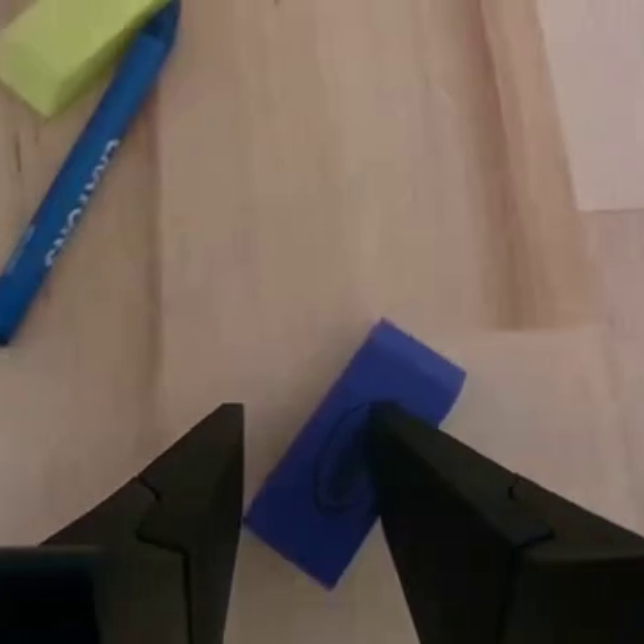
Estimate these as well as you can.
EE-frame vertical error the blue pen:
Up 35 mm
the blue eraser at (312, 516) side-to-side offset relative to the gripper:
Left 2 mm
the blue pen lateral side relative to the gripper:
Left
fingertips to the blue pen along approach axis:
23 mm
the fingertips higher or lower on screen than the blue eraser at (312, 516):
Higher
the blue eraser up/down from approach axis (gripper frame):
Down 11 mm
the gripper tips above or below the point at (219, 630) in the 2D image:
Above
